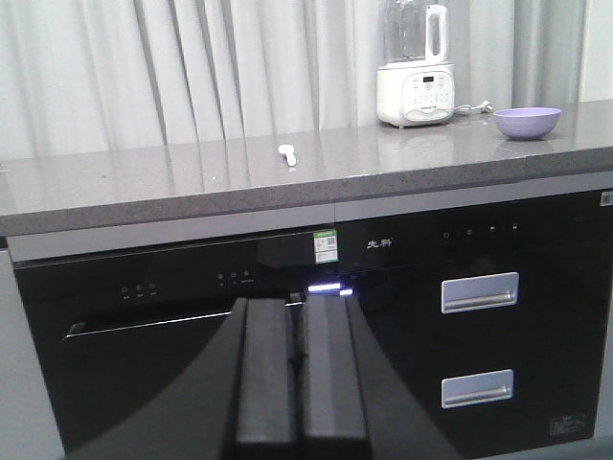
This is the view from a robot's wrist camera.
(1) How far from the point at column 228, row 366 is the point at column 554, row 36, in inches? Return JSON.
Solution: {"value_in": 68.9}
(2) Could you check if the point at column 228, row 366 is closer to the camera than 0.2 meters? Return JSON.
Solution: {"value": true}
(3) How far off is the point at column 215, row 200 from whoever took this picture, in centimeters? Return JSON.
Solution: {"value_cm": 86.0}
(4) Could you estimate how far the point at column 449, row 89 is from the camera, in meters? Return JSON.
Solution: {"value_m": 1.298}
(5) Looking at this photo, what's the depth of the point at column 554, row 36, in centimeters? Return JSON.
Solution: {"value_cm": 151.3}
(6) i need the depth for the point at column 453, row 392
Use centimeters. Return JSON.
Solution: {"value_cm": 105.3}
